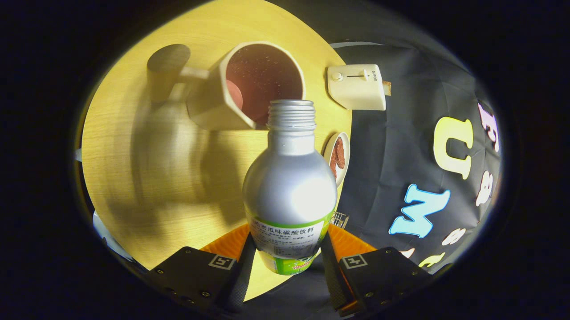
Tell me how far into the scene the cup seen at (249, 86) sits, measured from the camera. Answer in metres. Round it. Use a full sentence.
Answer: The cup seen at (249, 86) is at a depth of 0.17 meters.
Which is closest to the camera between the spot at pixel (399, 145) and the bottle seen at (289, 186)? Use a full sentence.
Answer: Comparing the spot at pixel (399, 145) with the bottle seen at (289, 186), the nearer to the camera is the bottle seen at (289, 186).
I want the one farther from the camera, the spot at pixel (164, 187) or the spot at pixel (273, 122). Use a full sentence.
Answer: For the spot at pixel (164, 187) versus the spot at pixel (273, 122), the deeper object is the spot at pixel (164, 187).
